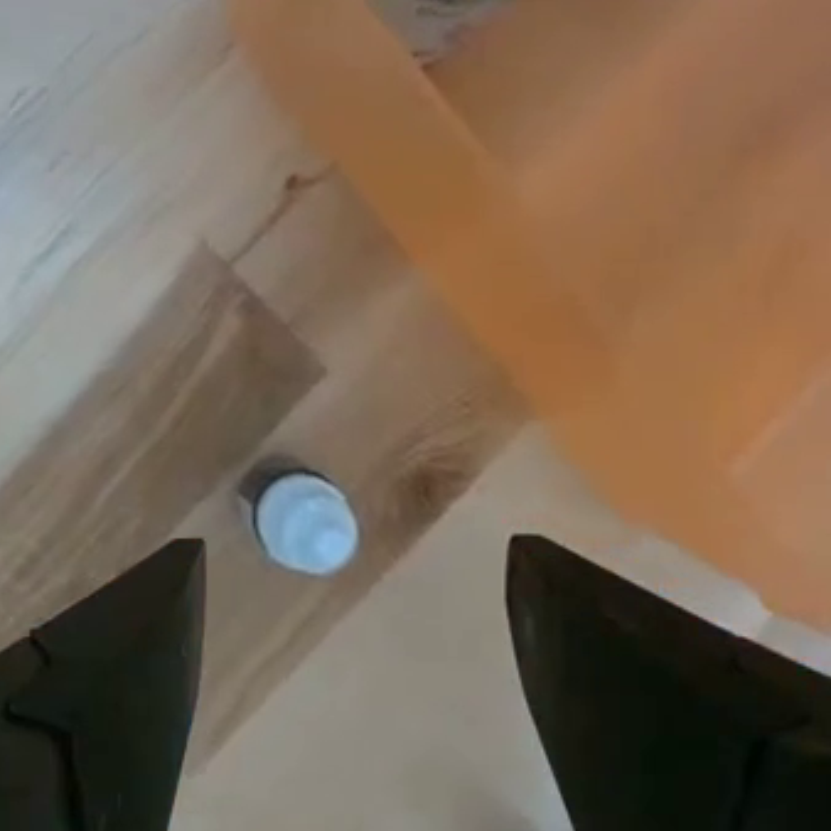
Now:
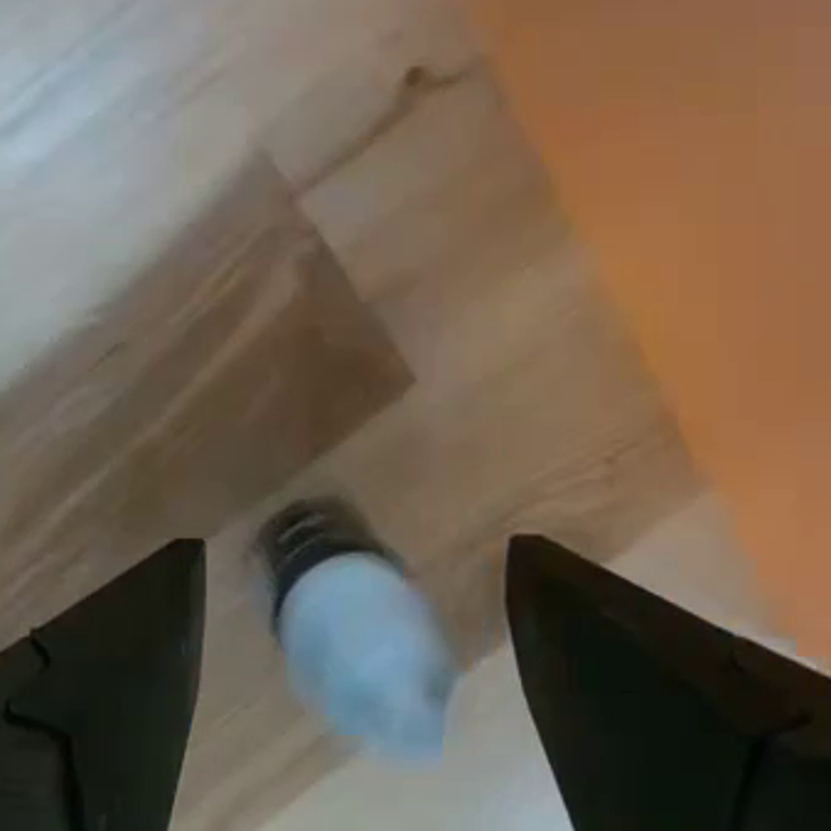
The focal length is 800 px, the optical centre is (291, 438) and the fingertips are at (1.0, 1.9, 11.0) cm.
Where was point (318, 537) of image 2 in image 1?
[280, 481]
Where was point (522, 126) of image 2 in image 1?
[366, 200]
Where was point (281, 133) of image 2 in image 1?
[214, 229]
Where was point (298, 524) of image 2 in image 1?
[267, 476]
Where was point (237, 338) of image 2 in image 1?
[205, 361]
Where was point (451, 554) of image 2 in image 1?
[370, 479]
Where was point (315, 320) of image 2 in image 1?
[255, 342]
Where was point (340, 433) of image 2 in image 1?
[284, 412]
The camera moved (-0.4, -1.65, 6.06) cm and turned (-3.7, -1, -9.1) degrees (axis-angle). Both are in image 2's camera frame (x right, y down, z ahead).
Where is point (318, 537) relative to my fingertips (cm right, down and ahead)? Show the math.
Match in image 1: (280, 481)
Lens distortion: small
Without the rotation = (280, 481) rotated by (3.7, 1, 9.1) degrees = (291, 428)
Parallax in y = 428 - 537 = -109 px
Pixels from centre = 428 - 438 = -10 px
Depth = (focal length * move down - pixels from centre * move ahead) / parallax = (800 * (-1.65) - (-10) * 6.06) / (-109) = (-1320 - (-60.6)) / (-109) = -1259.4 / (-109) = 11.6 cm
Right of the camera = (x - centre x) * depth / focal length = (318 - 291) * 11.6 / 800 = 0.4 cm
Down from the camera = (y - centre y) * depth / focal length = (537 - 438) * 11.6 / 800 = 1.4 cm
Offset = (right, down, depth) - fingertips = (0.4, 1.4, 11.6) - (1.0, 1.9, 11.0) = (-0.6, -0.5, 0.6) cm
Would the fingertips close on that exact spot? maybe
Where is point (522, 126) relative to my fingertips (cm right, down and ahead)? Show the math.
Match in image 1: (366, 200)
Lens distortion: small
Without the rotation = (366, 200) rotated by (3.7, 1, 9.1) degrees = (424, 159)
Parallax in x = 424 - 522 = -98 px
Pixels from centre = 424 - 291 = 133 px
Depth = (focal length * move right - pixels from centre * move ahead) / parallax = (800 * (-0.4) - 133 * 6.06) / (-98) = (-320 - 805.98) / (-98) = -1125.98 / (-98) = 11.5 cm
Right of the camera = (x - centre x) * depth / focal length = (522 - 291) * 11.5 / 800 = 3.3 cm
Down from the camera = (y - centre y) * depth / focal length = (126 - 438) * 11.5 / 800 = -4.5 cm
Offset = (right, down, depth) - fingertips = (3.3, -4.5, 11.5) - (1.0, 1.9, 11.0) = (2.3, -6.4, 0.5) cm
Would the fingertips close on that exact spot? no
